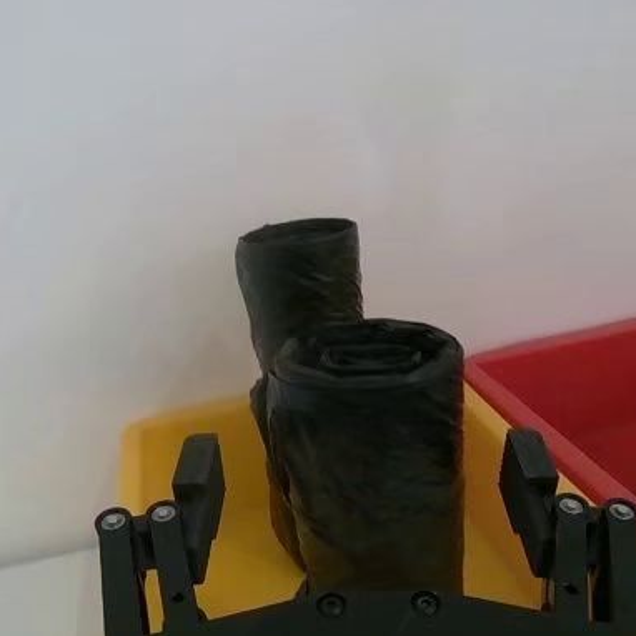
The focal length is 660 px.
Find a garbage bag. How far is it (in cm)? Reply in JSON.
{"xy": [363, 395], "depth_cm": 13.6}
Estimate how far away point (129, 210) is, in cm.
32.1
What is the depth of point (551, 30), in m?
0.36
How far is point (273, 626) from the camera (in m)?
0.10
